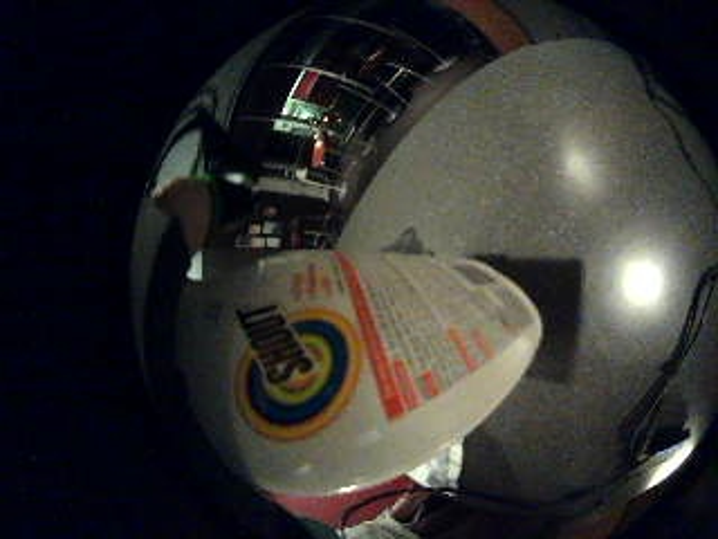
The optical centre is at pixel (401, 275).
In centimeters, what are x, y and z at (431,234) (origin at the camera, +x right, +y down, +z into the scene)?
(3.6, -4.8, 19.6)

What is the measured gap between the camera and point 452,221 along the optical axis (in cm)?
17.4

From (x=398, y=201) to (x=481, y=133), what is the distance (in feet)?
0.48

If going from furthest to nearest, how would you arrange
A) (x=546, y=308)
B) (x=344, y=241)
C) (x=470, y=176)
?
(x=344, y=241) → (x=470, y=176) → (x=546, y=308)

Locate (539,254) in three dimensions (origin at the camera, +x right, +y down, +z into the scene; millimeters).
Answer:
(109, -16, 110)

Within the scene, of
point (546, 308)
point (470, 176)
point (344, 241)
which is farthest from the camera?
point (344, 241)

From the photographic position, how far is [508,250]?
0.13 meters

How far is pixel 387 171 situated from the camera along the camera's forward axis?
0.879ft

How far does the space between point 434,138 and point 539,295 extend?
22.8 centimetres

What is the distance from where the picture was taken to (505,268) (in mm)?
132

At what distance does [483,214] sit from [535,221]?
0.05 metres

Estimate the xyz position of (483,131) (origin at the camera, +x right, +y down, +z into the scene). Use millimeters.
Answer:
(90, -159, 136)

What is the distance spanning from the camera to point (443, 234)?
0.18 meters

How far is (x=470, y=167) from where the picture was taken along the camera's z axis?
0.505 feet

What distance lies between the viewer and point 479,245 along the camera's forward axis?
152 millimetres

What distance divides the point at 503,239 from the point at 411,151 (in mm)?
194

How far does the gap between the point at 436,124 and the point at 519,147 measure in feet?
0.44

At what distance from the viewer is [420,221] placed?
20.8 cm

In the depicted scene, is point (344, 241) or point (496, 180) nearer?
point (496, 180)

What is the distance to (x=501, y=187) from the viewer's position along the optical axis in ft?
0.43

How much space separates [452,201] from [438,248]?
0.180ft

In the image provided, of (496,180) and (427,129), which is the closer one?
(496,180)
